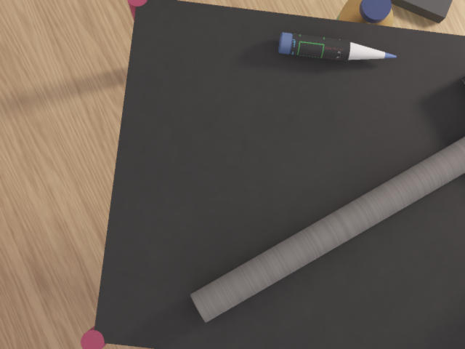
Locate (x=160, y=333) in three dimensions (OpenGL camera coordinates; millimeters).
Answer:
(-57, -126, -599)

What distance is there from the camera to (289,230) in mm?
609

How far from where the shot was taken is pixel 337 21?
626 millimetres

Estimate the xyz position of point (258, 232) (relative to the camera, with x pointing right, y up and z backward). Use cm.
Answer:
(2.1, -4.7, -60.8)

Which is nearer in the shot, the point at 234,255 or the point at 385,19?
the point at 234,255

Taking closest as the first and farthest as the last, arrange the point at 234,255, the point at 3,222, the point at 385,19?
the point at 234,255
the point at 385,19
the point at 3,222

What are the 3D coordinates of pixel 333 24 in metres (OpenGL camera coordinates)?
(0.084, 0.125, -0.625)

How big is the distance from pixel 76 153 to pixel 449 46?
0.443 m

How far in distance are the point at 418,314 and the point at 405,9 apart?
0.429 meters

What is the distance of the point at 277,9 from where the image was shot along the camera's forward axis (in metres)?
0.894

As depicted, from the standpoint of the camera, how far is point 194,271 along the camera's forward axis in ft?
1.981

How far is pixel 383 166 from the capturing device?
24.28 inches

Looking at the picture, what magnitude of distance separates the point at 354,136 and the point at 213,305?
0.587 ft

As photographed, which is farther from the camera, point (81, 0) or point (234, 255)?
point (81, 0)

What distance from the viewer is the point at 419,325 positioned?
607 millimetres

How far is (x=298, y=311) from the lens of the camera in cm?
60.4

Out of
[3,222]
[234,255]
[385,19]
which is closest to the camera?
[234,255]

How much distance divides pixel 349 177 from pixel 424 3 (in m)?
0.354

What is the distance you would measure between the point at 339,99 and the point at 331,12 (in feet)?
1.006

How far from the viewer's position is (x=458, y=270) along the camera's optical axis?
0.612m

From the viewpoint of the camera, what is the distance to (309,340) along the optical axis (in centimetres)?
60.3

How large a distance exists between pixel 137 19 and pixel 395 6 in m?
0.398
